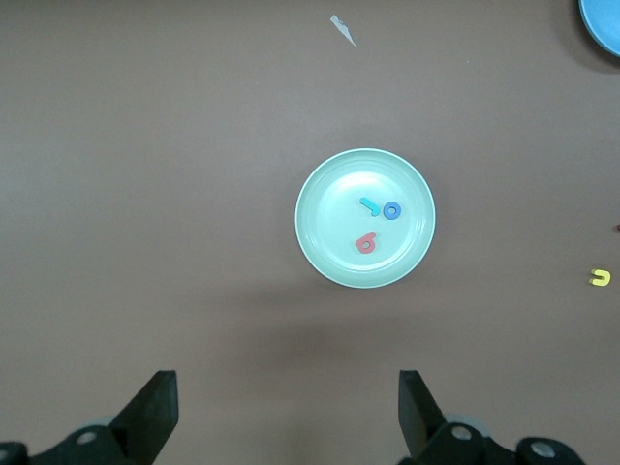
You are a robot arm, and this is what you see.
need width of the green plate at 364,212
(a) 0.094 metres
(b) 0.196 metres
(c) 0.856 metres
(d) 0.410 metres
(b) 0.196 metres
